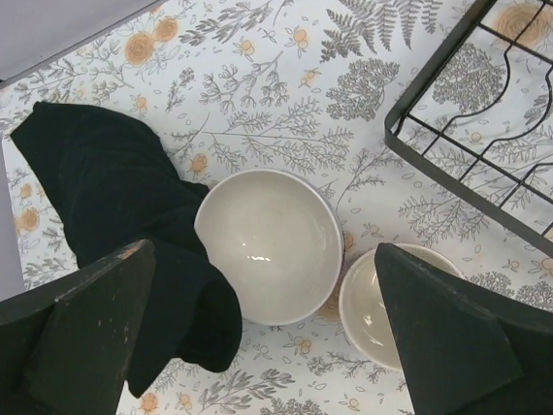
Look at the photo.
In image terms, is the needed movement of the rack at (418,135) to the left or to the right to align it with the gripper?
[A] right
[B] left
Answer: [B]
In this view, are the fingertips located to the right of the small white bowl at (360,303)?
[A] Yes
[B] No
Answer: [B]
To be placed on the small white bowl at (360,303), does the rack at (418,135) have to go down or up in the frame?
[A] up
[B] down
Answer: [B]
